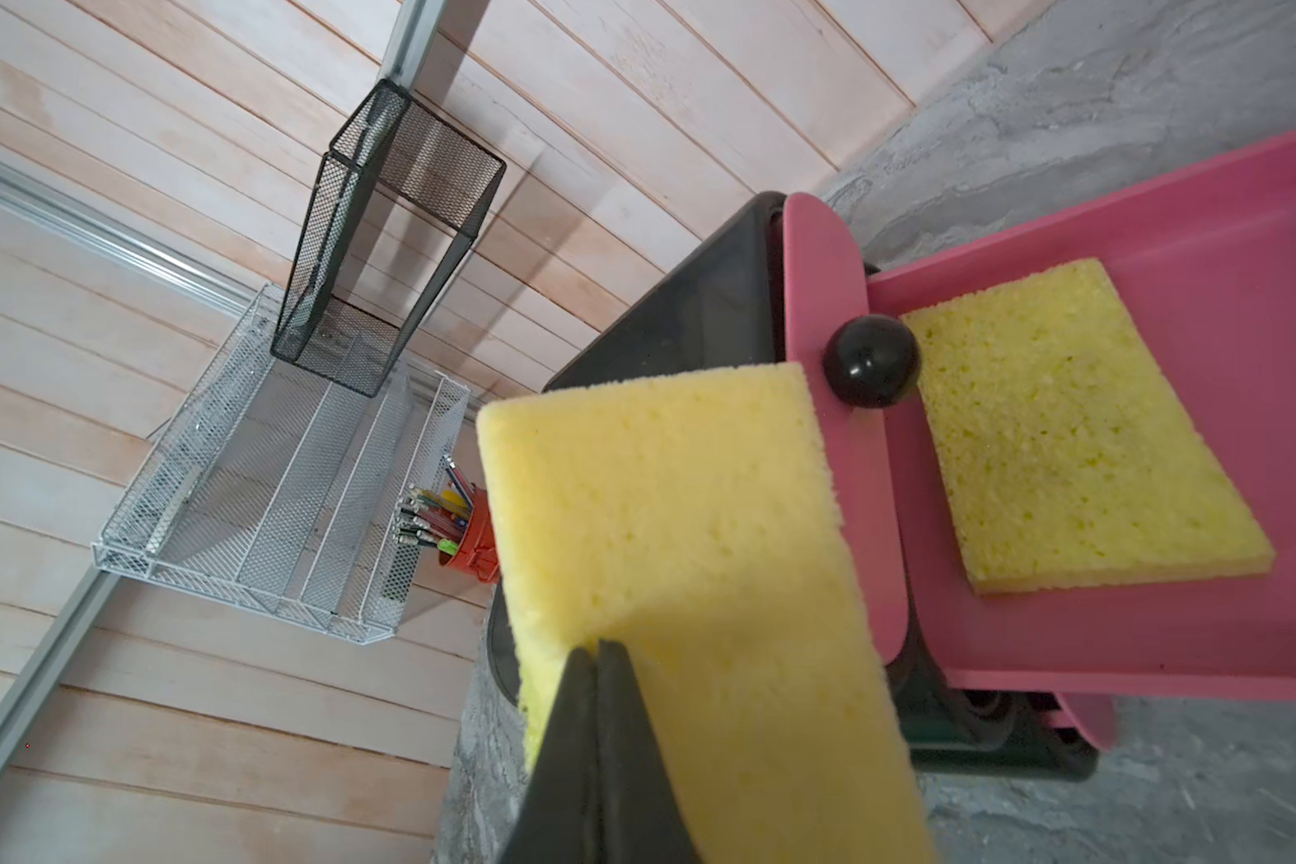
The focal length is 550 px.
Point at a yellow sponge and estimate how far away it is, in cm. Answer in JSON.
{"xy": [1091, 495], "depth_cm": 19.3}
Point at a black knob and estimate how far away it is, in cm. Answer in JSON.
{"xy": [872, 354], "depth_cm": 18.5}
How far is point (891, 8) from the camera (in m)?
0.444
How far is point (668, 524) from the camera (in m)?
0.110
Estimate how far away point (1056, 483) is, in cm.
20.1
